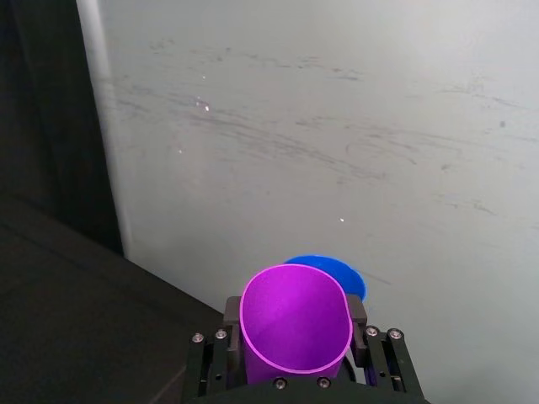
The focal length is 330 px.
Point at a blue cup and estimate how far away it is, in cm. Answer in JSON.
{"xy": [349, 278], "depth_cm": 24.5}
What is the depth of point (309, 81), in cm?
53.4
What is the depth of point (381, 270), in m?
0.582
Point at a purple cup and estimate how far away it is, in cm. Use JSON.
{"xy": [295, 316], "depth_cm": 17.6}
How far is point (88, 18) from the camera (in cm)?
73.4
